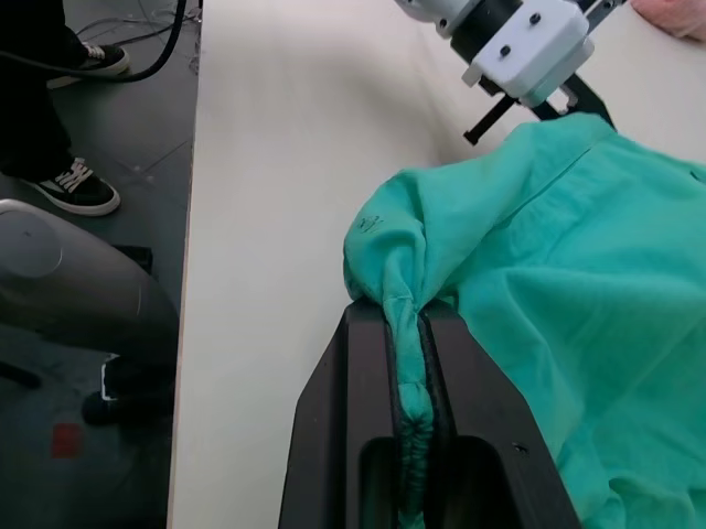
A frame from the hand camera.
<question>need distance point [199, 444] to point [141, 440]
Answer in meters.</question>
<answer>0.728 m</answer>
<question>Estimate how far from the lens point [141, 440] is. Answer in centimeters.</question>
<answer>79.7 cm</answer>
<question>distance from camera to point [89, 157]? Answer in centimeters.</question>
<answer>103.9 cm</answer>
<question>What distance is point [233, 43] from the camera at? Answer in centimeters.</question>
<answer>33.4 cm</answer>
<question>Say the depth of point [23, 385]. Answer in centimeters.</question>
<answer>78.3 cm</answer>
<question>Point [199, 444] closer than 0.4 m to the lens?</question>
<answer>yes</answer>
